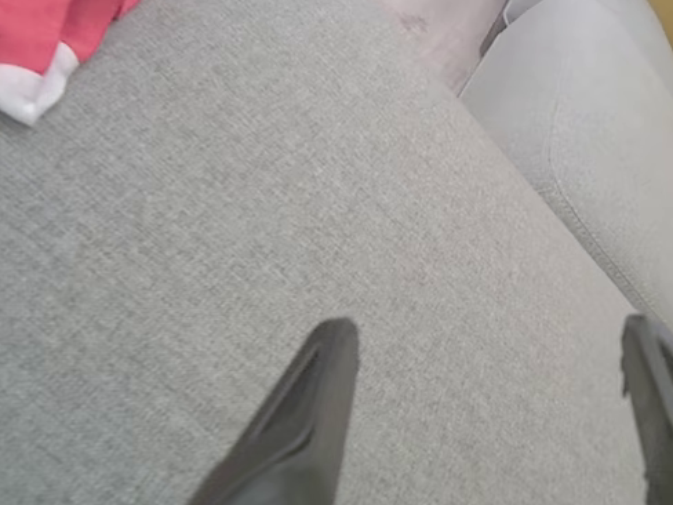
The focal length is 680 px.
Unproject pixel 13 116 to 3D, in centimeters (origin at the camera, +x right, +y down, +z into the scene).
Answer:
(-7.8, -3.3, 18.8)

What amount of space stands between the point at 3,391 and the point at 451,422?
0.443 feet

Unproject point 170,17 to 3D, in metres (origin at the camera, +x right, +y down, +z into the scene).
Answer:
(-0.055, -0.081, 0.254)

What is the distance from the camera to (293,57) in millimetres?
294

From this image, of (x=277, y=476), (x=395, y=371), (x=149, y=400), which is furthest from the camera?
(x=395, y=371)

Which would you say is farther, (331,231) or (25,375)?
(331,231)

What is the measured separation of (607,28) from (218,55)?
3.922 feet

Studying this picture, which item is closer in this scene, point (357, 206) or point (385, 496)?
point (385, 496)

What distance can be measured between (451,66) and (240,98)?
4.601 ft

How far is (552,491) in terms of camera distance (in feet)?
0.81

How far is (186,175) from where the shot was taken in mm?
216

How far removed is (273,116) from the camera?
10.24 inches

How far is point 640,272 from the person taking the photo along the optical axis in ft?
2.08

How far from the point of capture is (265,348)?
19.9 centimetres

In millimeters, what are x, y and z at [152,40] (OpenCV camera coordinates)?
(-58, -69, 240)

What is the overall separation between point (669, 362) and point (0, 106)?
0.17 m

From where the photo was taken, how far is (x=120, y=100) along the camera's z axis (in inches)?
8.50

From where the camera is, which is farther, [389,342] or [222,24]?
[222,24]

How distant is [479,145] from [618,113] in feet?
1.84

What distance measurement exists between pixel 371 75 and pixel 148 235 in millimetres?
180

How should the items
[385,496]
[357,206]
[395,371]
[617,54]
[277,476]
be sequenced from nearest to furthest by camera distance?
[277,476], [385,496], [395,371], [357,206], [617,54]

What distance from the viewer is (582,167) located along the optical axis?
66.4cm

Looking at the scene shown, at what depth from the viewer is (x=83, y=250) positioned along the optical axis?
182mm
